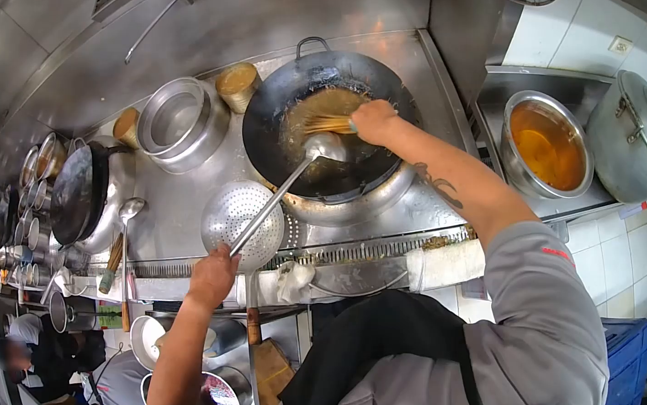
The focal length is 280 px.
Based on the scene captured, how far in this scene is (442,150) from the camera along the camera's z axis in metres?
0.397

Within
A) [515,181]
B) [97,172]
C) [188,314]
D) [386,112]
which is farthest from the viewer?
[97,172]

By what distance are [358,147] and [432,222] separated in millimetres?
322

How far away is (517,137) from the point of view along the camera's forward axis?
627 millimetres

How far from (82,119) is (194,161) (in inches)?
33.79

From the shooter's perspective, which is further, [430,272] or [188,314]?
[430,272]

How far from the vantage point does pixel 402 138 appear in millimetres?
446

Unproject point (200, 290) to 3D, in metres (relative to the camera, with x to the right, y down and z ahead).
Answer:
(-0.218, 0.157, 0.448)

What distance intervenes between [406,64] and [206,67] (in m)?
0.778

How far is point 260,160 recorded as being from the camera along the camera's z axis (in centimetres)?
69.0

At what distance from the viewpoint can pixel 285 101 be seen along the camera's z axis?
79.3cm

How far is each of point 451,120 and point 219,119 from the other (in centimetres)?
83.1

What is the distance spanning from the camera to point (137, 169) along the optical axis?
3.343 feet

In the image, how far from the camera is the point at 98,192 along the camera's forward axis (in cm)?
84.4

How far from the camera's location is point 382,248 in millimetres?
794

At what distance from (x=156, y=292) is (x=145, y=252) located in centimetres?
21.0

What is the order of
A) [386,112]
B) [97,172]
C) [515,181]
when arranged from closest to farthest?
[386,112]
[515,181]
[97,172]

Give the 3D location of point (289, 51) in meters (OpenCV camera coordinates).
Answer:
(-0.133, -0.609, 1.014)

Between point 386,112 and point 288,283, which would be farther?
point 288,283

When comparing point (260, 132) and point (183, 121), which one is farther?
point (183, 121)

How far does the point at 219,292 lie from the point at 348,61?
0.694 meters

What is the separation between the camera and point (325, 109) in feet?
2.575

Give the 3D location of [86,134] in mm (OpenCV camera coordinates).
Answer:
(-1334, -391, 1130)
